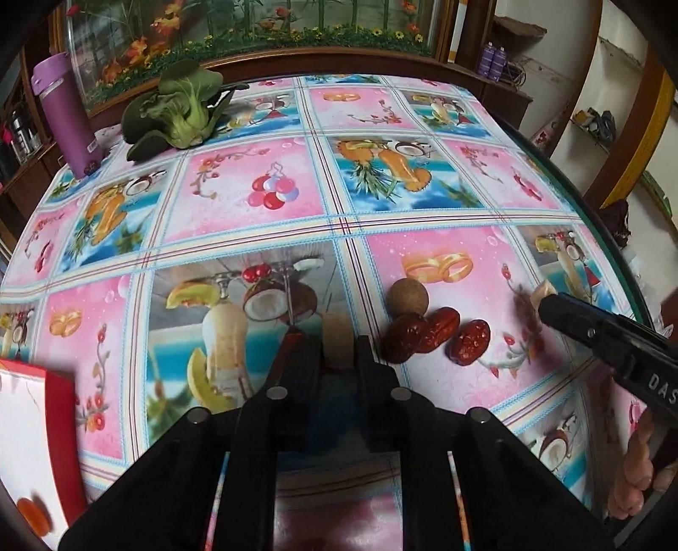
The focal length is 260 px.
farther target (the pale chunk at (337, 339), the bench at (254, 203)): The bench.
viewer distance to the brown round fruit at (407, 297): 0.124 m.
lens-to-point (256, 246) distance: 0.156 m.
